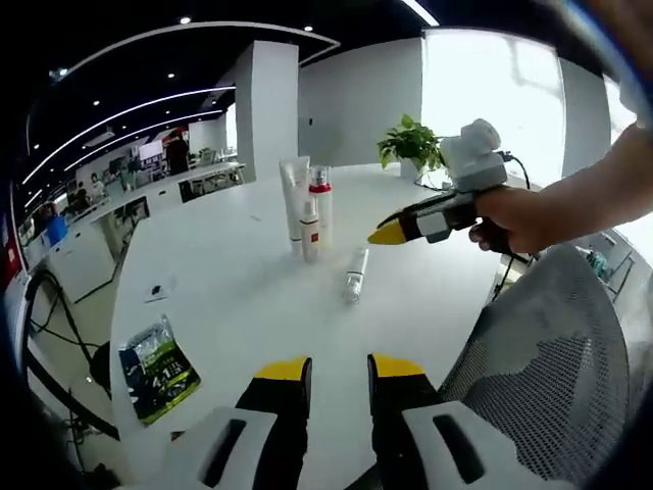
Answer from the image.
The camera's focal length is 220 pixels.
**How far is it from the point at (461, 123) over to the table at (235, 296)? (in cm) Round it. Return JSON.**
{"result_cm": 264}

**How far is it from the point at (333, 179) over to the plant at (411, 146)? (in cm) Round it. Return JSON.**
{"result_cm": 46}

**So how far away from us is the plant at (411, 146) in this picture? (in cm) Round it. Return JSON.**
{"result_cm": 98}

**Of the table at (235, 296) and the point at (240, 152), which lies nearer to the camera? Return JSON.**
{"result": "table at (235, 296)"}

**What's the camera depth reading for the point at (335, 142)? (in cm) Round it. Return JSON.**
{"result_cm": 299}

**For this image, determine the depth of the point at (282, 205). (in cm) Round it. Return JSON.**
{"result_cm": 68}

**In terms of distance from the camera, does the point at (173, 146) exceed the point at (285, 79)? Return JSON.**
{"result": true}

**what is distance of the point at (461, 123) to the camera
(in cm) Round it. Return JSON.**
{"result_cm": 176}

